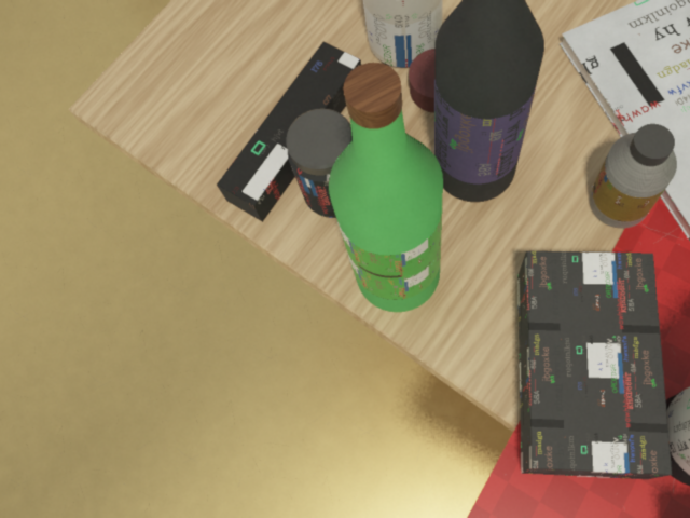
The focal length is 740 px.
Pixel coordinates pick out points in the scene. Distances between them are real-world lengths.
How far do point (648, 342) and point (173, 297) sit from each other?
4.215 ft

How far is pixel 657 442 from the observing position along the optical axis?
1.724 feet

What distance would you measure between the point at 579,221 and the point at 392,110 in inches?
13.27

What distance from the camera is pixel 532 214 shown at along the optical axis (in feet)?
2.19

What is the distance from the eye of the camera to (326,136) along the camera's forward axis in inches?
23.55

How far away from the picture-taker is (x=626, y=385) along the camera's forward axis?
0.54 m

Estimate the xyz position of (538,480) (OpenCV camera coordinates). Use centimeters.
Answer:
(15.5, 17.8, 58.8)

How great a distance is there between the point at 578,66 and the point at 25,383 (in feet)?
4.61

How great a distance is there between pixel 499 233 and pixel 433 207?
0.20m

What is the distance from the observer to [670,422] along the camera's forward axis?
1.769 feet

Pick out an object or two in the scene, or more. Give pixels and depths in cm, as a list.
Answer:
- box (267,146): 67.6 cm
- bottle (634,176): 57.2 cm

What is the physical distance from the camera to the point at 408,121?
712 millimetres

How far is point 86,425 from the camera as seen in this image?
1.60 metres

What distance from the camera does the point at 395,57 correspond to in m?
0.71

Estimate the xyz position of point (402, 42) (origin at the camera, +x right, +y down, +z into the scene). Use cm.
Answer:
(5.4, -20.3, 68.9)
